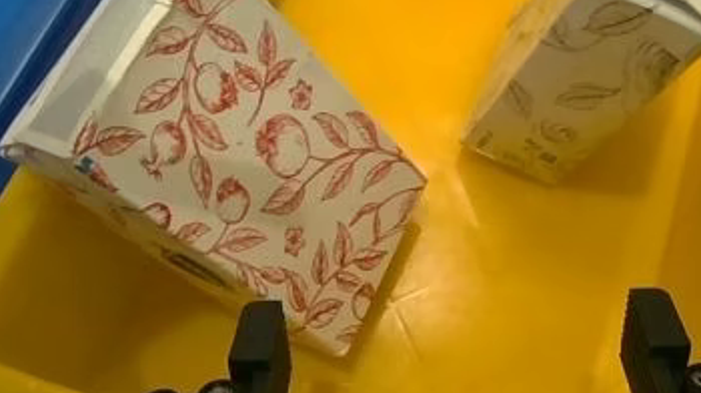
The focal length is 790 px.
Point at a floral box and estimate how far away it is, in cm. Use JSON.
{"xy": [219, 149], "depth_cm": 18.6}
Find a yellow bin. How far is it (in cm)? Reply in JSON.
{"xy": [509, 261], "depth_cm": 26.3}
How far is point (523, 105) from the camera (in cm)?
23.0
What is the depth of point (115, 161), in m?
0.165
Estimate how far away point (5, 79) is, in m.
0.200
